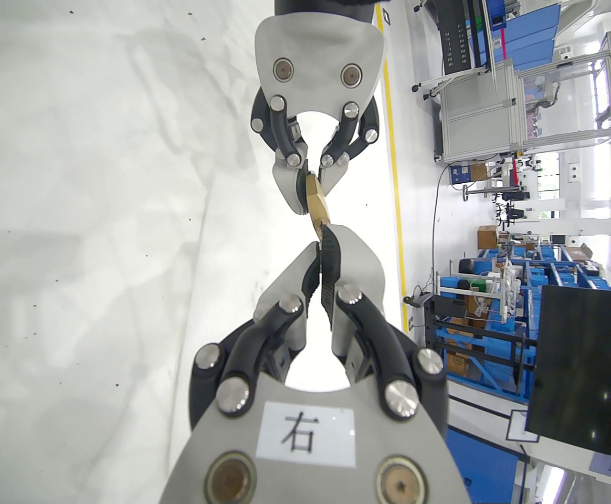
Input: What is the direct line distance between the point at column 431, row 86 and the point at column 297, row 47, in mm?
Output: About 3319 millimetres
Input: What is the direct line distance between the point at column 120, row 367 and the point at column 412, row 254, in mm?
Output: About 2435 millimetres
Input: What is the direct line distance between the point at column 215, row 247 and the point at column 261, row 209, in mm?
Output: About 66 millimetres
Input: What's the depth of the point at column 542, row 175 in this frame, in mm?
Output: About 4980 millimetres
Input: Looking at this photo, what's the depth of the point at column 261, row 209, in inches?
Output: About 10.0 inches
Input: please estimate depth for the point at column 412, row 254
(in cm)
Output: About 229.4 centimetres
